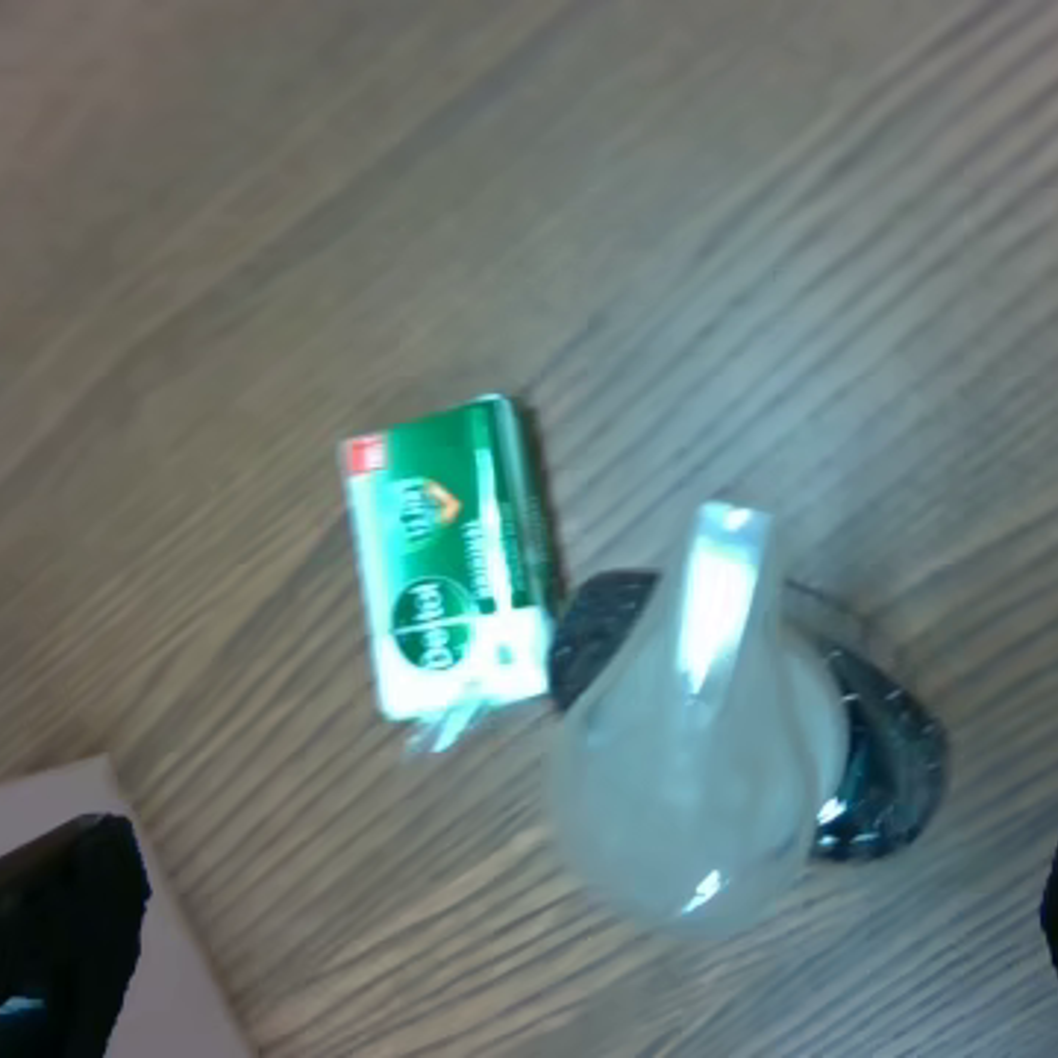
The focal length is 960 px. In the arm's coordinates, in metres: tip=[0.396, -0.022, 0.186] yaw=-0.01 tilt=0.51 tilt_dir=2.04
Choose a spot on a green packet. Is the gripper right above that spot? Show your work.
Green packet: pixel (454, 553)
Where the gripper would land: (639, 795)
Offset right in the picture ≈ -0.081 m
Offset up in the picture ≈ 0.030 m
Picture right, in the arm's axes = (cos(yaw), sin(yaw)) = (cos(-0.01), sin(-0.01)) = (1.000, -0.010)
Picture up, in the arm's axes = (-sin(yaw), cos(yaw)) = (0.010, 1.000)
Move = offset right × picture right + offset up × picture up = -0.081 × (1.000, -0.010) + 0.030 × (0.010, 1.000) = (-0.081, 0.031) m
Goal = tip + move = (0.396, -0.022) + (-0.081, 0.031) = (0.315, 0.009) m
Length of the move = √((-0.081)² + 0.031²) = 0.087 m
Lined up (within 0.02 m)? 0.087 ≥ 0.02, so no
